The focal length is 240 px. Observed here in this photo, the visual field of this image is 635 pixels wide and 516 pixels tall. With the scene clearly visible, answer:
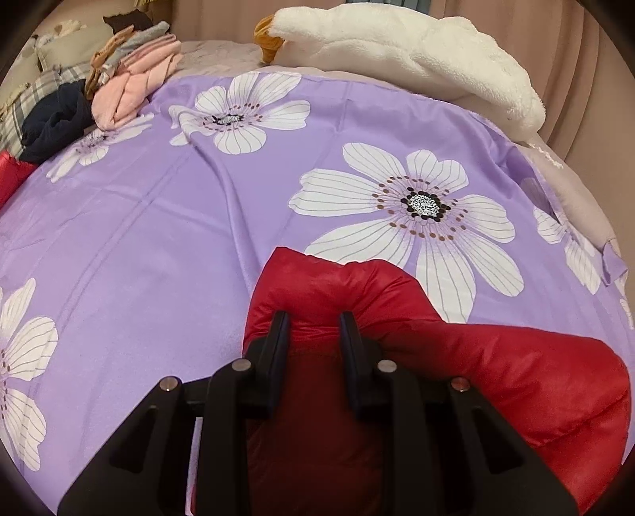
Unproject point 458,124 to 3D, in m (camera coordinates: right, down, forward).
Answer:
(0.196, -0.188, 0.260)

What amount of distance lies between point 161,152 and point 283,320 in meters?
0.287

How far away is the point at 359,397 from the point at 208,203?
0.609 ft

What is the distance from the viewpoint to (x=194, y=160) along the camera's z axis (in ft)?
0.766

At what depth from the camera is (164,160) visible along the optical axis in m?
0.234

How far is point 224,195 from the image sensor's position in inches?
7.78

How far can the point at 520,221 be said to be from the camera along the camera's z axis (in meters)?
0.232

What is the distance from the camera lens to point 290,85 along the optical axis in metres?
0.306

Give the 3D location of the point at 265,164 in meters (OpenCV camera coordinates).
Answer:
(-0.054, -0.097, 0.233)

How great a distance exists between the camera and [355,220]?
0.193m

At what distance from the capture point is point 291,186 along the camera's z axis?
0.211m

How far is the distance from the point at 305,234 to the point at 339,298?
2.72 inches

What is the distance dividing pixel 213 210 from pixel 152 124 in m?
0.331

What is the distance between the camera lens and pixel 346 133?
11.71 inches

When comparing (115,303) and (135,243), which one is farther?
(135,243)

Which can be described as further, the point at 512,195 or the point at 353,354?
the point at 512,195

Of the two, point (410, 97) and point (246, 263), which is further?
point (410, 97)
